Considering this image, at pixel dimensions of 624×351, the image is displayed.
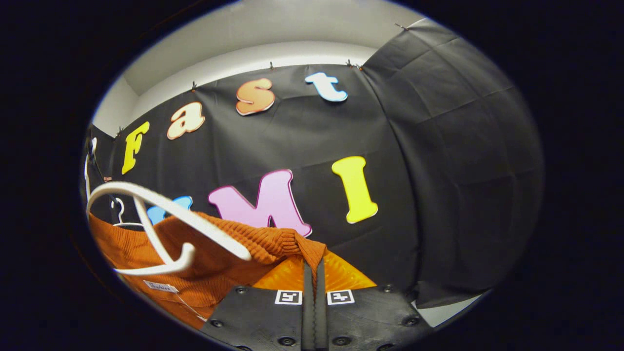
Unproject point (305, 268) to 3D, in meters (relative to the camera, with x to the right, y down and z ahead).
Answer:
(-0.005, 0.074, 0.097)

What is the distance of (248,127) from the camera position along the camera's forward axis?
0.60m

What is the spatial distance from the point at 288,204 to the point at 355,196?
0.27 m

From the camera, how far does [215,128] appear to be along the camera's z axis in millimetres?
565

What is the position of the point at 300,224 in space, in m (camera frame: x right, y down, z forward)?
(-0.045, 0.186, 0.538)

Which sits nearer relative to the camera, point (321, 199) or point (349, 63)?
point (321, 199)

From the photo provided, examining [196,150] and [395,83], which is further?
[395,83]

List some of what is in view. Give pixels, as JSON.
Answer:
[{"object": "white hanger", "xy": [148, 229]}]

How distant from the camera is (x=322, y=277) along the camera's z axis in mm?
86

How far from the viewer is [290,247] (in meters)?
0.12

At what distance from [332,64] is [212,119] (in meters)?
0.89

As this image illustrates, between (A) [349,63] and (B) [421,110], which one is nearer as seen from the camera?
(B) [421,110]

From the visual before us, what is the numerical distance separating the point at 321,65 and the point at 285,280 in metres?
1.19

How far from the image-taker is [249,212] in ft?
1.69

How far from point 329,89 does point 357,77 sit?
31.6cm

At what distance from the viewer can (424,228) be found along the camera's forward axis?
2.135 feet

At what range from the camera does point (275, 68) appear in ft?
2.33

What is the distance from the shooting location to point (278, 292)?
6.3 cm
